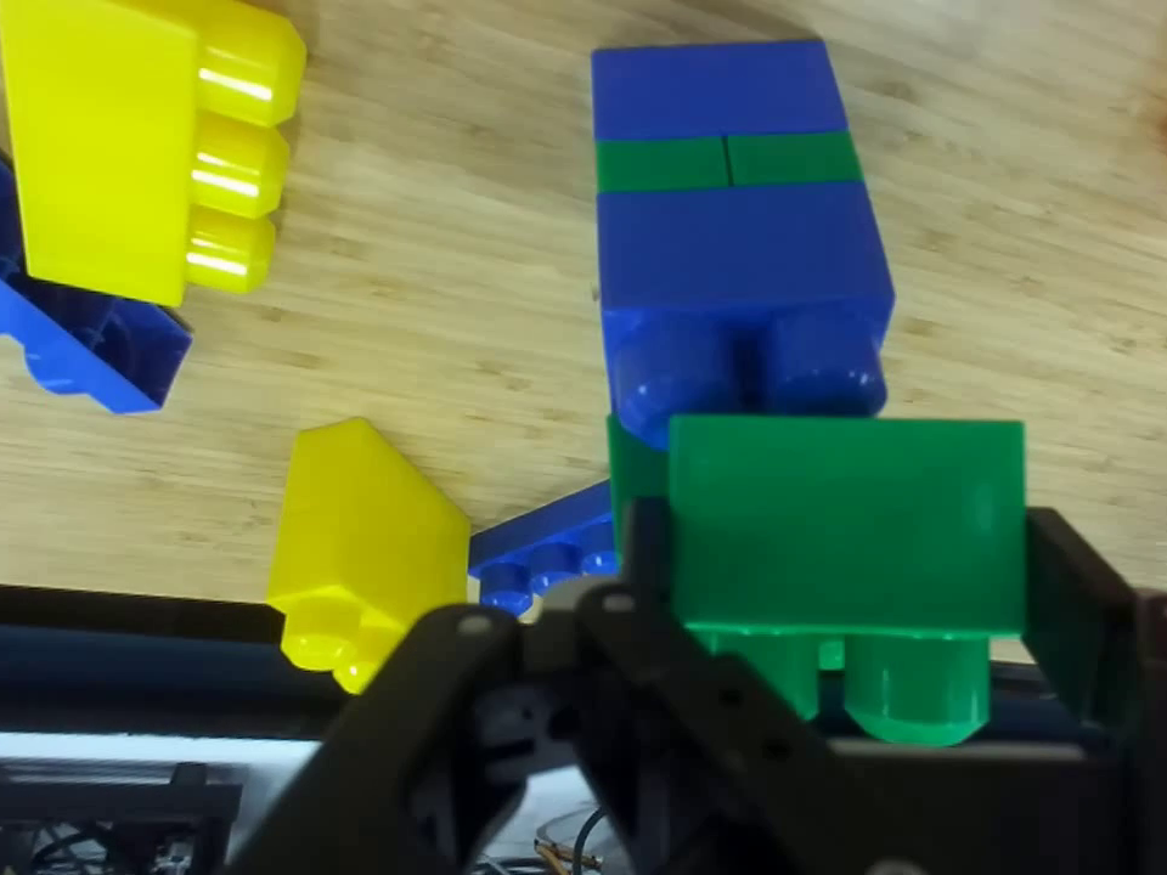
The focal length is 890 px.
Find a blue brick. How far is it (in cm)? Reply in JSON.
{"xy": [734, 89], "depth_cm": 22.8}
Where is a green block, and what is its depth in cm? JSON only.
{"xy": [778, 159], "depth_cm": 21.1}
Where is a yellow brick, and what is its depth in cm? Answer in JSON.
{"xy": [367, 573], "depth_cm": 34.3}
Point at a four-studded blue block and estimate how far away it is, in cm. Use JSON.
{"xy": [546, 548], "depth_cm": 42.8}
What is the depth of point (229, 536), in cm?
44.2
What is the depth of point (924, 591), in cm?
15.3
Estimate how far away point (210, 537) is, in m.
0.44
